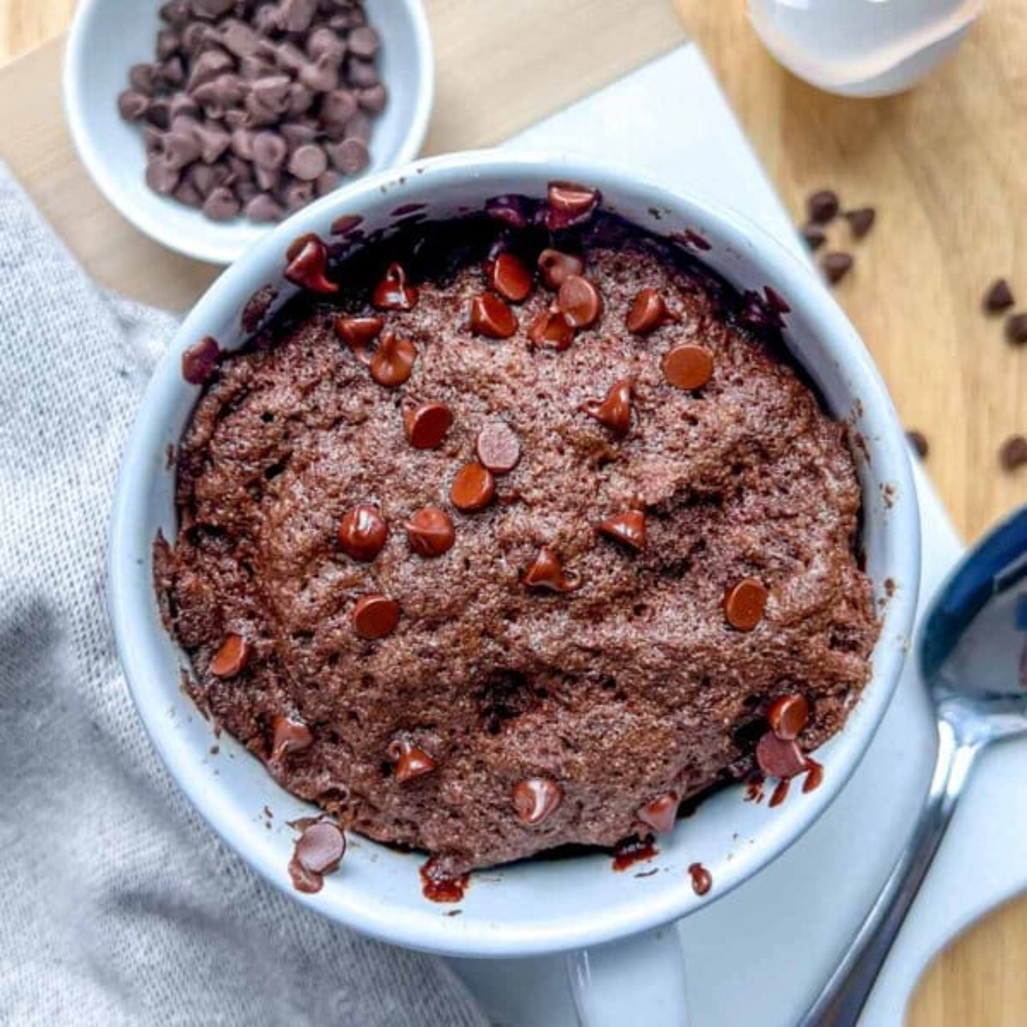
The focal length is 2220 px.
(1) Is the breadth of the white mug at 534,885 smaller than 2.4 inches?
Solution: No
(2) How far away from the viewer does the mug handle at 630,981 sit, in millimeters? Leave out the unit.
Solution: 287
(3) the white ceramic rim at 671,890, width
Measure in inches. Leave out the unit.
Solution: 4.1
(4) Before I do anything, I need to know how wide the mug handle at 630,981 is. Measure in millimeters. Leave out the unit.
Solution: 15
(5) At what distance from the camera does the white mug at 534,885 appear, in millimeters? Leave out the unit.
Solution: 300
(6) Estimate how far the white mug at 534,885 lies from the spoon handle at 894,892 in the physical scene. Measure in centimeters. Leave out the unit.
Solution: 6.6
